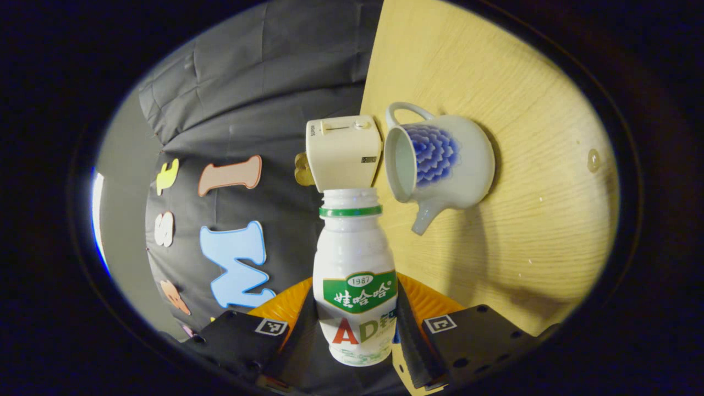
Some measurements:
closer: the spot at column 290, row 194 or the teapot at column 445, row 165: the teapot at column 445, row 165
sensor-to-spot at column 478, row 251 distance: 12 cm
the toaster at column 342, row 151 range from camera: 33 cm
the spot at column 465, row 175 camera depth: 9 cm
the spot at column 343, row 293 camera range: 9 cm
